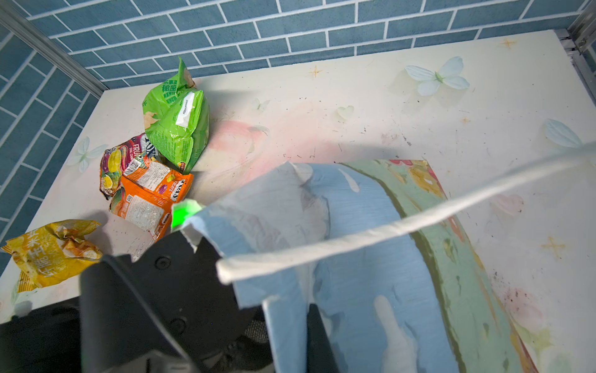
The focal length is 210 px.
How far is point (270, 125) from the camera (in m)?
0.455
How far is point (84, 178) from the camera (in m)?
0.515
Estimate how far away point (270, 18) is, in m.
0.450
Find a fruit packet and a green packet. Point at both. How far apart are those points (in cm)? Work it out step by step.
Fruit packet: at (154, 187), depth ≈ 39.1 cm
Green packet: at (174, 104), depth ≈ 39.5 cm
Gap in the image plane ≈ 15.1 cm
Depth gap = 39.5 - 39.1 = 0.4 cm
Total distance = √(gap in the image plane² + depth gap²) = √(15.1² + 0.4²) = 15.1 cm
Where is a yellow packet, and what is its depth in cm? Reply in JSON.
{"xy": [52, 253], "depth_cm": 36.0}
